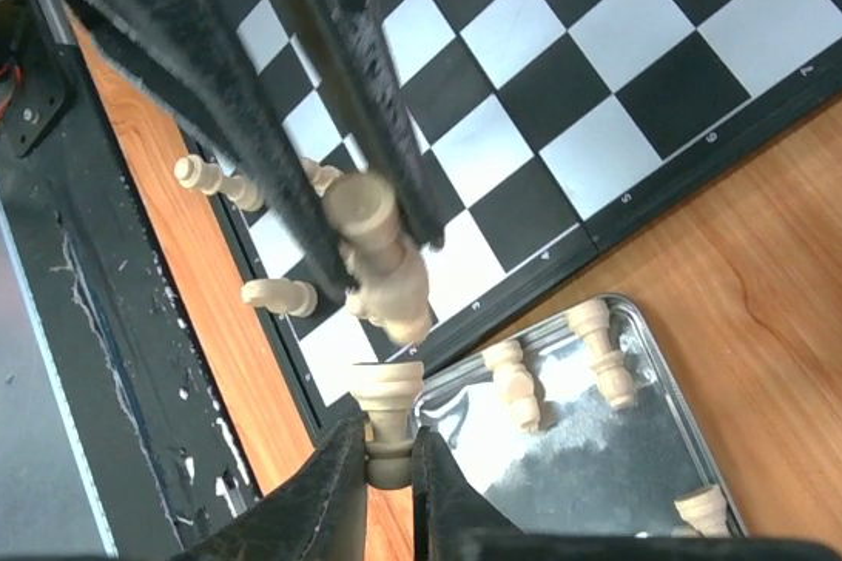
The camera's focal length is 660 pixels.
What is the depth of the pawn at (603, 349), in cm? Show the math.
Actual size ≈ 4.3 cm
Opposite edges: (581, 304), (630, 404)
Size in the image = sqrt((630 - 581)^2 + (404 - 304)^2) = 111 px
Depth = focal length * actual size / size in the image = 660 * 4.3 / 111 = 25.6 cm
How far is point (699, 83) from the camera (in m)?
0.240
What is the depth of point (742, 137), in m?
0.231
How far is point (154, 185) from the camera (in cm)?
42.3
